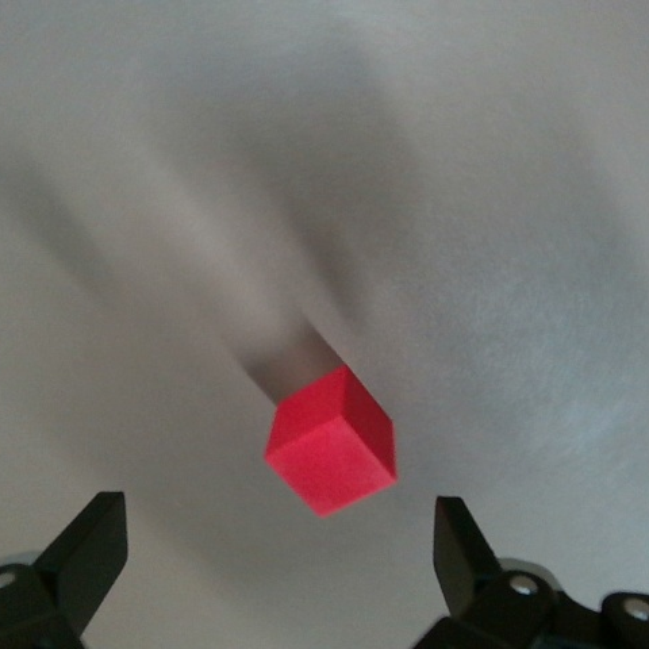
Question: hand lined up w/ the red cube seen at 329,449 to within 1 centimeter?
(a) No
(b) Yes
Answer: a

